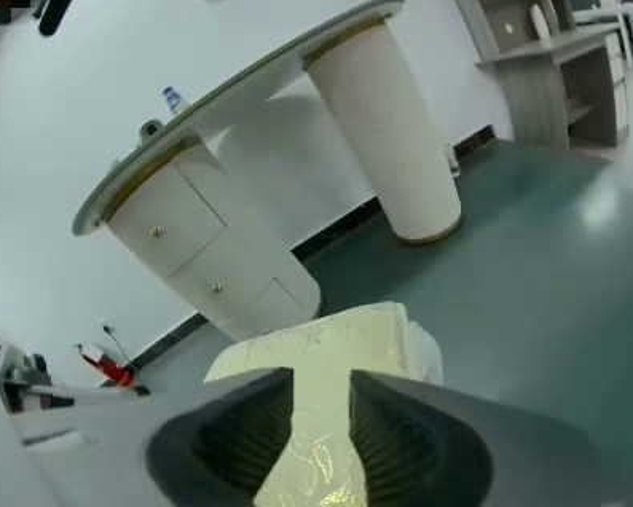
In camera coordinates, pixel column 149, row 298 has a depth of 1204 mm.
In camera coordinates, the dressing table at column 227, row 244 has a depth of 635 mm.
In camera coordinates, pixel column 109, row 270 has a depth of 1091 mm.
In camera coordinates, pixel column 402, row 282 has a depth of 776 mm.
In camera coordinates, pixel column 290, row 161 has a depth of 1034 mm.
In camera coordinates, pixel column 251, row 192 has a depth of 1064 mm.
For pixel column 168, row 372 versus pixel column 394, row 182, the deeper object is pixel column 168, row 372.
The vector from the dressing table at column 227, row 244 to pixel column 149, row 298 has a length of 950 mm.
